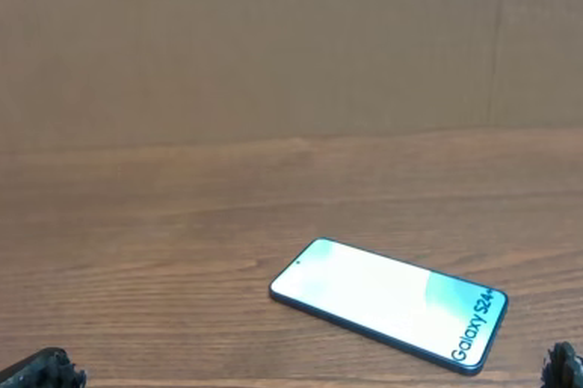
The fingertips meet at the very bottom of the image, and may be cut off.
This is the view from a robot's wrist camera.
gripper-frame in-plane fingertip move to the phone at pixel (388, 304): 5.1 centimeters to the right, 14.1 centimeters down.
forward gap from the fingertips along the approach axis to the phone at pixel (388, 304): 20.3 centimeters.
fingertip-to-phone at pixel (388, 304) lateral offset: 5.1 centimeters to the right.
